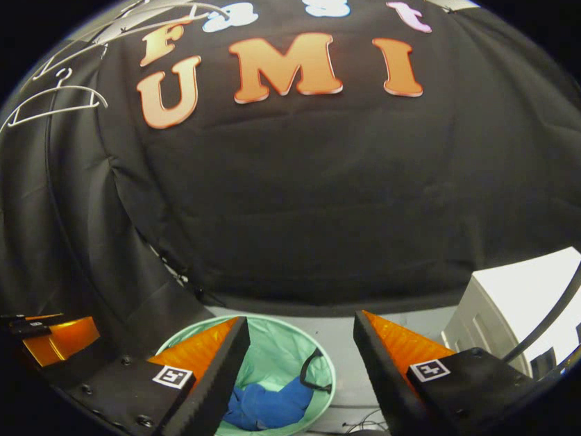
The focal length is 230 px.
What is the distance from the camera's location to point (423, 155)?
2.311 ft

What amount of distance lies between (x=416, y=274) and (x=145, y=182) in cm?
136.6

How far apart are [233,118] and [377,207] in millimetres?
655

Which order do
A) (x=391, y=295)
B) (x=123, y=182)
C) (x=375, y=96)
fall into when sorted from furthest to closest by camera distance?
(x=391, y=295) → (x=123, y=182) → (x=375, y=96)

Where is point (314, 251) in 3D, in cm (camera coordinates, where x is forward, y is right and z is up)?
(93.2, 10.0, -16.3)

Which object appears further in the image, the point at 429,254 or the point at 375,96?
the point at 429,254

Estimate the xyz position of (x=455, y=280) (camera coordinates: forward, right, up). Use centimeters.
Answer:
(91.2, 88.6, -37.6)

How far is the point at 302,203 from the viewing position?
0.833 metres

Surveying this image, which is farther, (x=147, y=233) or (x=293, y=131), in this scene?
(x=147, y=233)

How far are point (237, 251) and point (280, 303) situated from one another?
0.434 m

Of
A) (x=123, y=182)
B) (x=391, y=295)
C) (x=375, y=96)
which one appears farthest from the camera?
(x=391, y=295)

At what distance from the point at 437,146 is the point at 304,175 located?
54.6 centimetres

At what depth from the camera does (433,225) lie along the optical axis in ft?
2.677

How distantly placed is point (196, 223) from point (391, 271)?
0.926m

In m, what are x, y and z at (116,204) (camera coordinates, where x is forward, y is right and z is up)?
(0.830, -0.842, 0.083)

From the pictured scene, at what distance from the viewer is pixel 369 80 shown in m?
0.618

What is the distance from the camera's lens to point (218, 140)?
2.430 feet

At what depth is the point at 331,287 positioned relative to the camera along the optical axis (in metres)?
1.022

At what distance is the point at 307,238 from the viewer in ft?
2.966

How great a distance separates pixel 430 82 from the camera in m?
0.567

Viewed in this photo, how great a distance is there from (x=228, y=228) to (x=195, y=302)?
0.578 m

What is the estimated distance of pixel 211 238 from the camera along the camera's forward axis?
0.951m
